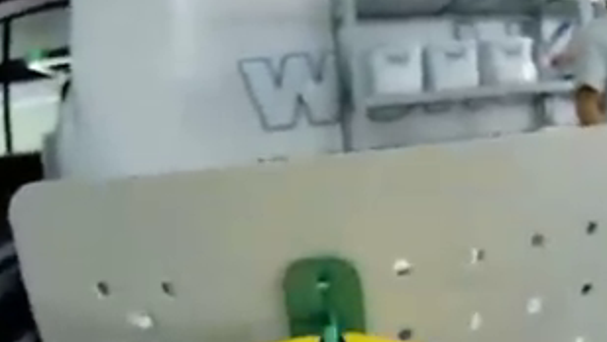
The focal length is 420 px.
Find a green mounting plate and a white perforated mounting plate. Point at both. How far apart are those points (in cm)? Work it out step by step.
Green mounting plate: pixel (321, 284), depth ≈ 12.7 cm
White perforated mounting plate: pixel (582, 274), depth ≈ 13.4 cm
Difference in the image plane ≈ 10.2 cm
Depth difference = 13.4 - 12.7 = 0.7 cm
Straight-line distance = sqrt(difference in the image plane^2 + depth difference^2) = sqrt(10.2^2 + 0.7^2) = 10.2 cm
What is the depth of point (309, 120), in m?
2.601
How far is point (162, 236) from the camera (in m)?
0.125
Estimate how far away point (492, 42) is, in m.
2.036
